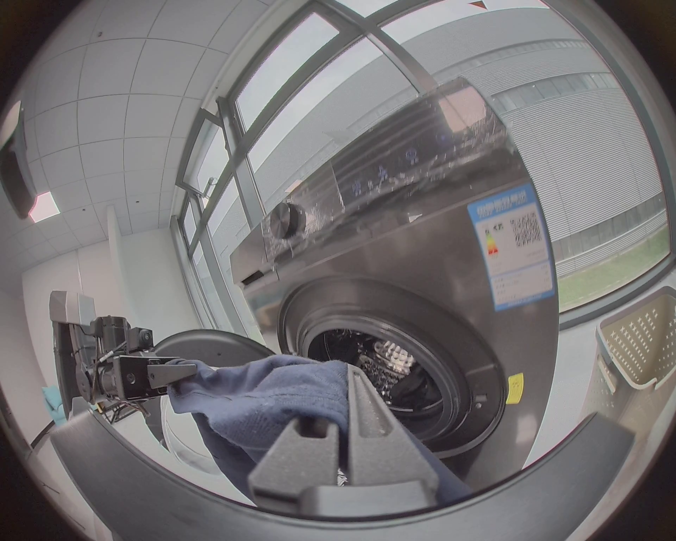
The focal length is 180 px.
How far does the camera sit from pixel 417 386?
1.230 ft

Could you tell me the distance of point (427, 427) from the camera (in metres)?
0.257

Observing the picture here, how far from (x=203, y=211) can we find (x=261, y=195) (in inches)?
58.29

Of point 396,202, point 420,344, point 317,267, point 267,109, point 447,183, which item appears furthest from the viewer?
point 267,109

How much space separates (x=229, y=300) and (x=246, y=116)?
2.316m

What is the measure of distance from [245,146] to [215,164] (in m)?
0.751

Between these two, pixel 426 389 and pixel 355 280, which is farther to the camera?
pixel 426 389

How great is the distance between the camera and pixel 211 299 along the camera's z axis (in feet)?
9.737

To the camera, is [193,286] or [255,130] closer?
[255,130]

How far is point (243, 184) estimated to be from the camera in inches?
55.03

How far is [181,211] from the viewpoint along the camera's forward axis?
9.597 ft

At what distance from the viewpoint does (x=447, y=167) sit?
0.134m

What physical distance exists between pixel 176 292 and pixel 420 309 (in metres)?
4.217

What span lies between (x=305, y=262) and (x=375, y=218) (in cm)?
13.2

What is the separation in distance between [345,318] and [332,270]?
7.8 cm

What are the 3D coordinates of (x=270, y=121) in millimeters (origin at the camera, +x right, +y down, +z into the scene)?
(-564, -1239, 1206)

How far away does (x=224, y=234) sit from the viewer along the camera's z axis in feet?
6.771

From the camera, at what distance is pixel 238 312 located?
2.387 meters

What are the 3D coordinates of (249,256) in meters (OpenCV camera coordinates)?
(-0.191, -0.030, 0.368)

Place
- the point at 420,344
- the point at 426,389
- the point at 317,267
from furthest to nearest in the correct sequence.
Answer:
1. the point at 426,389
2. the point at 317,267
3. the point at 420,344

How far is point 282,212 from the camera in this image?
0.263m

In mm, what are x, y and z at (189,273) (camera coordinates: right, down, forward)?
(-2974, 60, 3025)

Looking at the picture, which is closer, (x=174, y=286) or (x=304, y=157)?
(x=304, y=157)
